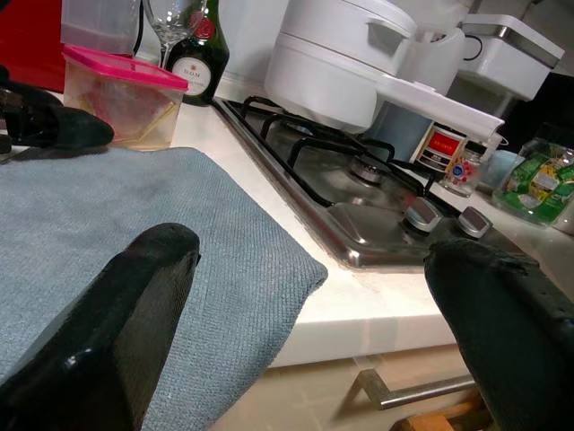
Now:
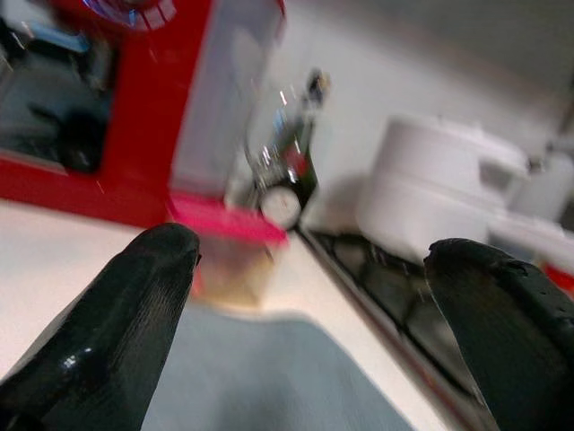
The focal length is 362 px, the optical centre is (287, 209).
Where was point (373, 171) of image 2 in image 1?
[277, 38]
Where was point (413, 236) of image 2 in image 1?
[311, 99]
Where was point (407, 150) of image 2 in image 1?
[307, 14]
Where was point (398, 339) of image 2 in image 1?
[281, 175]
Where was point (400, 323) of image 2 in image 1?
[287, 168]
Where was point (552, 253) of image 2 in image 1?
[424, 111]
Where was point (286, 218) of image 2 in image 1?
[198, 88]
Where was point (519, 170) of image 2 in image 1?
[404, 33]
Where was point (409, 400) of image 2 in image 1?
[277, 208]
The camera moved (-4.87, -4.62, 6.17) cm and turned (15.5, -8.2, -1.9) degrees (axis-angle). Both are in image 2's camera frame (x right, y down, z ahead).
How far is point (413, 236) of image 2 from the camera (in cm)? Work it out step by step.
Same point in image 1: (311, 99)
Lens distortion: small
Without the rotation = (311, 99) rotated by (-15.5, 8.2, 1.9) degrees = (364, 201)
Parallax in x = 364 − 413 = -49 px
Pixels from centre = 364 − 287 = 77 px
Depth = (focal length × move right − pixels from centre × move ahead) ÷ parallax = (362 × (-4.87) − 77 × 6.17) ÷ (-49) = (-1762.94 − 475.09) ÷ (-49) = -2238.03 ÷ (-49) = 45.7 cm
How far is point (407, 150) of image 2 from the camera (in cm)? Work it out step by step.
Same point in image 1: (307, 14)
Lens distortion: small
Without the rotation = (307, 14) rotated by (-15.5, 8.2, 1.9) degrees = (360, 126)
Parallax in x = 360 − 407 = -47 px
Pixels from centre = 360 − 287 = 73 px
Depth = (focal length × move right − pixels from centre × move ahead) ÷ parallax = (362 × (-4.87) − 73 × 6.17) ÷ (-47) = (-1762.94 − 450.41) ÷ (-47) = -2213.35 ÷ (-47) = 47.1 cm
